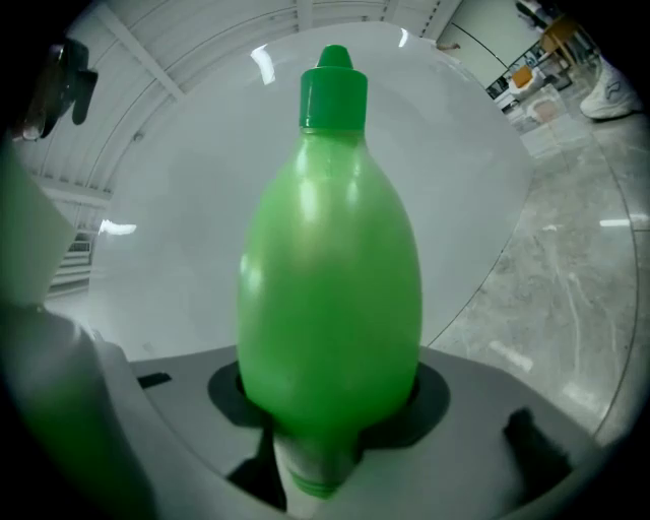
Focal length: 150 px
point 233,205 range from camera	33.5 cm
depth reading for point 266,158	33.8 cm
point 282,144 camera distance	34.2 cm
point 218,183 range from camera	32.5 cm
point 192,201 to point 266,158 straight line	23.0 cm
